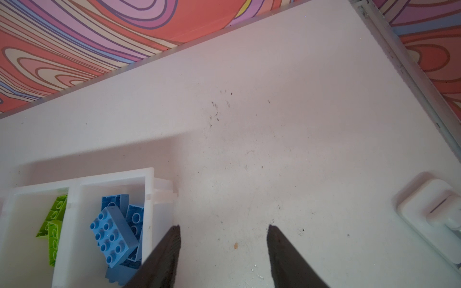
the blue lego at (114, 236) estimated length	6.6 centimeters.
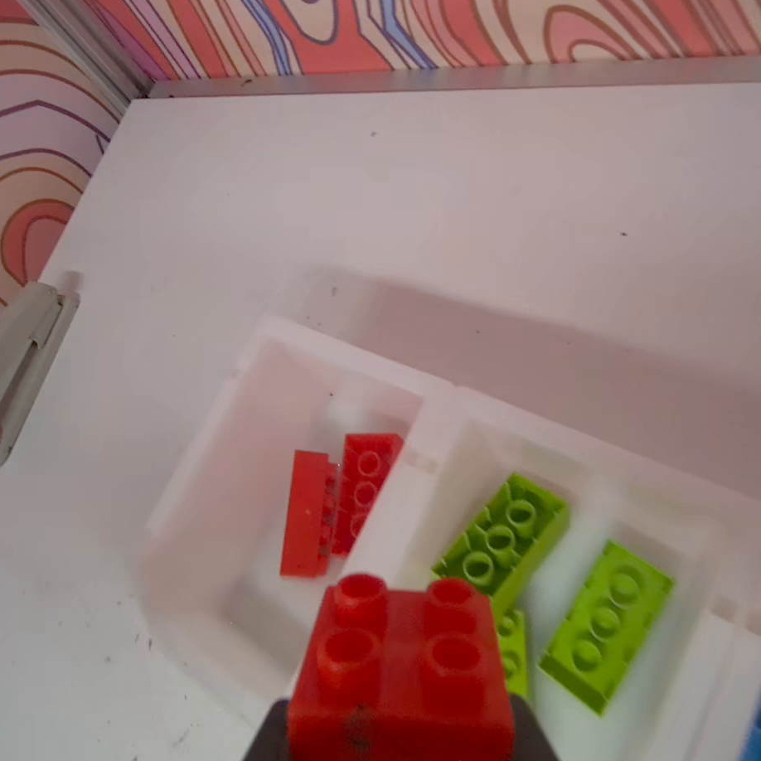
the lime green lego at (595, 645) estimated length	6.3 centimeters.
